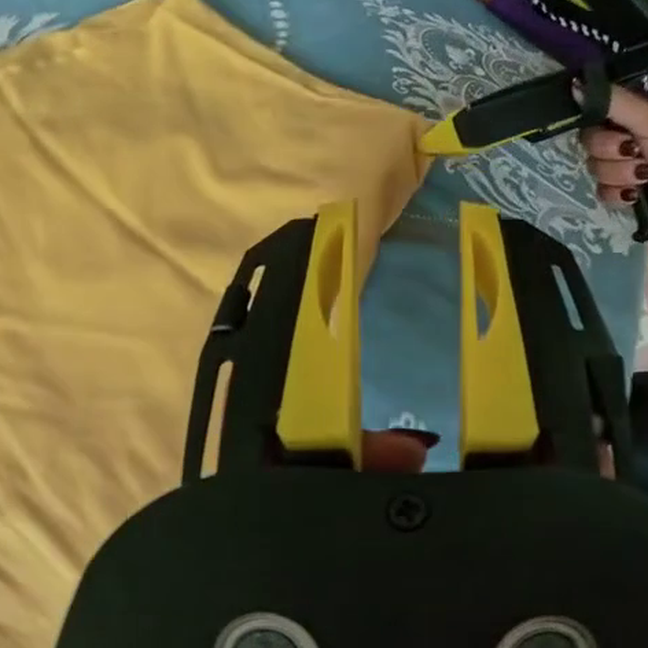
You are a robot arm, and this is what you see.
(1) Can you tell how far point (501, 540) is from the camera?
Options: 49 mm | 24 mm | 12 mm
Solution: 49 mm
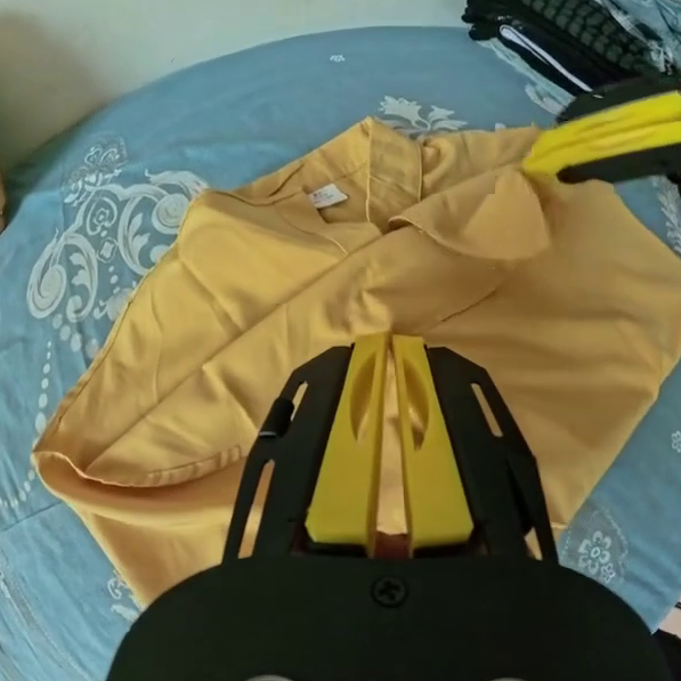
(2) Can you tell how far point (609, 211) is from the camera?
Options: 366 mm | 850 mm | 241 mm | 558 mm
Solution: 366 mm
